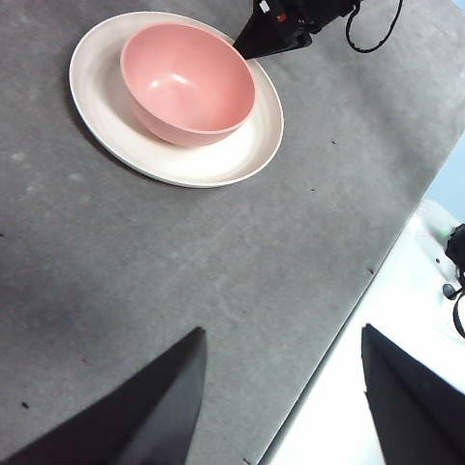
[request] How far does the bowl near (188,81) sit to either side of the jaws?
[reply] 10.0 centimetres left to line up with the bowl near (188,81).
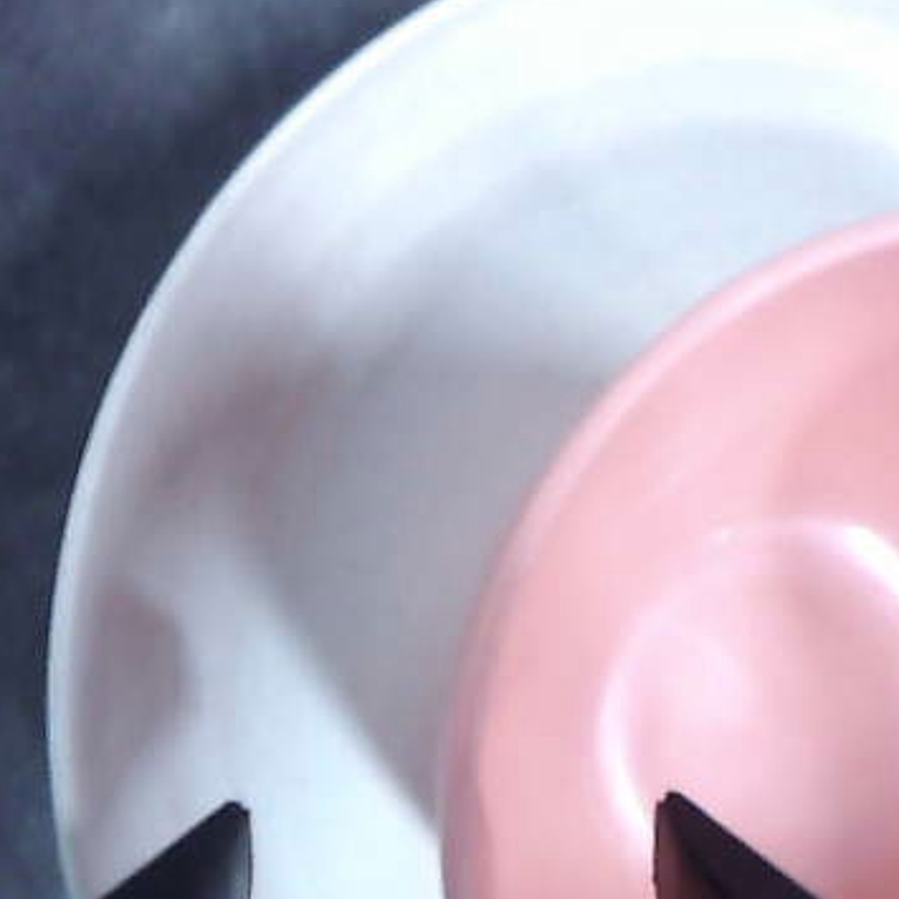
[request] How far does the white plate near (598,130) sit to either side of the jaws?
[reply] 1.8 centimetres right to line up with the white plate near (598,130).
